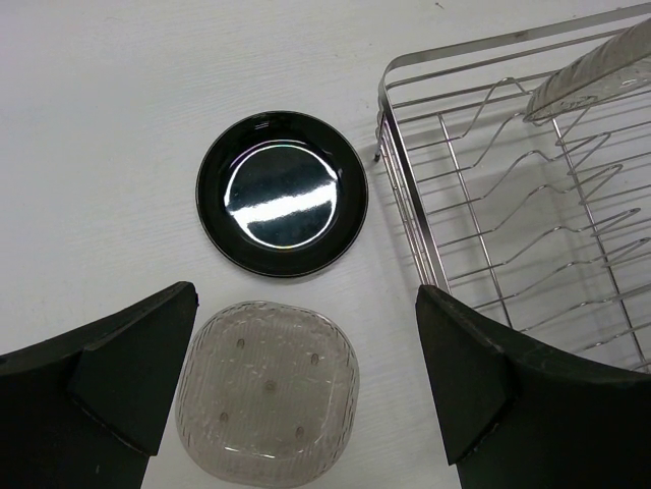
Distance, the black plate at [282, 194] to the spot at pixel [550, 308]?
27.6cm

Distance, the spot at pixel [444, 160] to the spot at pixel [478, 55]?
12.2cm

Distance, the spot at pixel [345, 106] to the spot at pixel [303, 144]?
6.2cm

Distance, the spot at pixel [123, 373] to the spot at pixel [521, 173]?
40.2cm

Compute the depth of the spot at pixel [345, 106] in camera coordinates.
38.7cm

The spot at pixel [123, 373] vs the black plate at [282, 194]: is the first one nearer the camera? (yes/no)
yes

